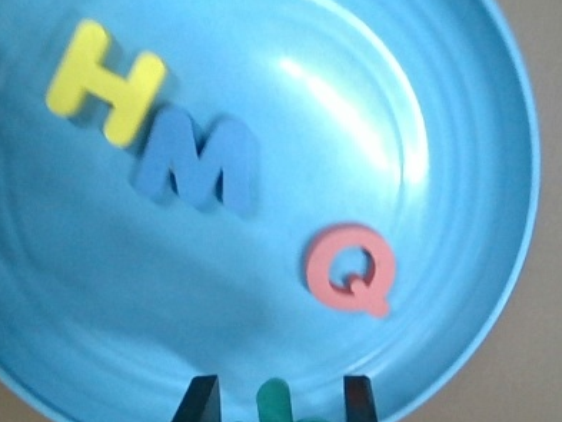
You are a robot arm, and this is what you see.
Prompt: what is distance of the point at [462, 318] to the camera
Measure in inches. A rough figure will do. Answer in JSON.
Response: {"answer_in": 8}

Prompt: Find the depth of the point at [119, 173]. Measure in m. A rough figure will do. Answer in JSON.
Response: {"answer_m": 0.19}

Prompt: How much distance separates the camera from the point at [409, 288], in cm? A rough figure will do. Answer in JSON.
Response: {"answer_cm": 20}

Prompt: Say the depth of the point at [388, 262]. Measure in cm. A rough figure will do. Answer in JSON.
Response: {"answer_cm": 20}

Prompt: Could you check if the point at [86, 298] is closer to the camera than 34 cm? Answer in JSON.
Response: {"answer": true}

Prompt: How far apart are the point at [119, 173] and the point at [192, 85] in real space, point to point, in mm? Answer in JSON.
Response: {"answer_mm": 39}

